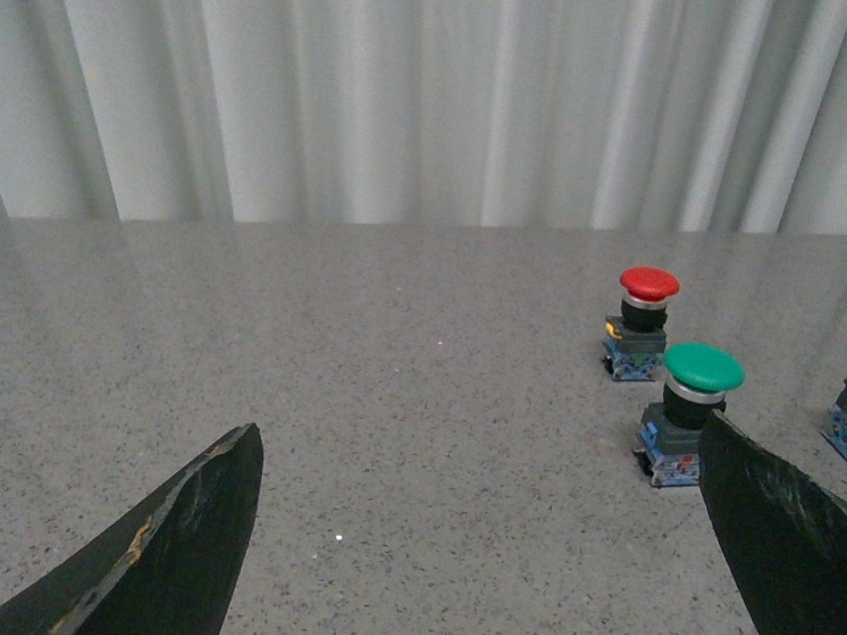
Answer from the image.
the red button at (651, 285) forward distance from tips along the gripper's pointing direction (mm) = 236
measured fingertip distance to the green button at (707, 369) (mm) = 209
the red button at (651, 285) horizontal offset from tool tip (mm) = 142 to the right
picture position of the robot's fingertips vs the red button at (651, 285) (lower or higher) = lower
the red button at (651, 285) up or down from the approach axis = down
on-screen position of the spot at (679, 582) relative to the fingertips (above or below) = below
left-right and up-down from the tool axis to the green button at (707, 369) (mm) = 134 to the right and 81 down
